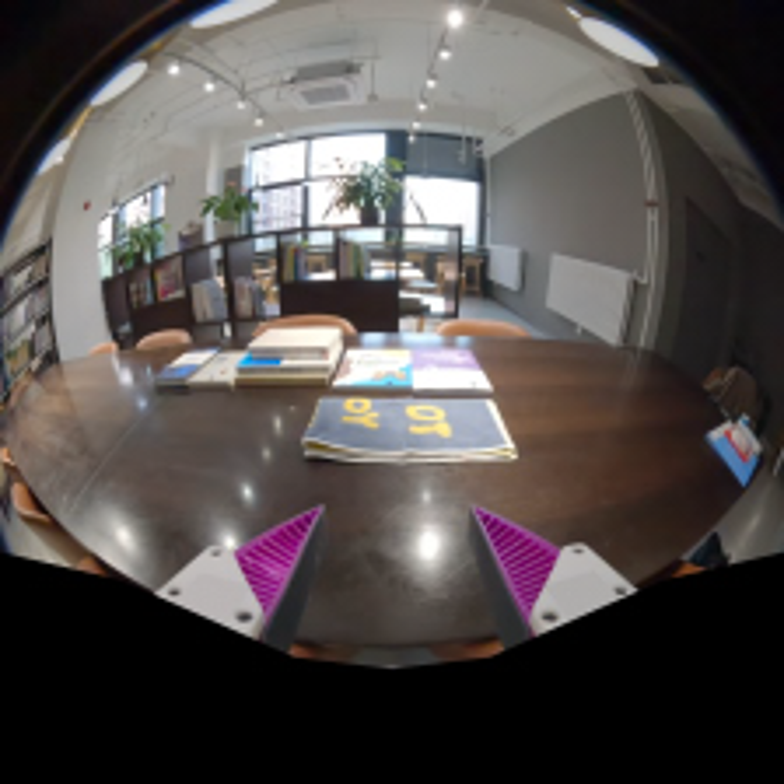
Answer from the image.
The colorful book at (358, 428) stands 23 millimetres high.
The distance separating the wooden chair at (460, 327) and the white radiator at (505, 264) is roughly 4330 millimetres.
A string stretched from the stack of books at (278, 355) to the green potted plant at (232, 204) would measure 1728 millimetres.
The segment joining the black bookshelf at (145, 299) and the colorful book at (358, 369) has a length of 2262 millimetres.
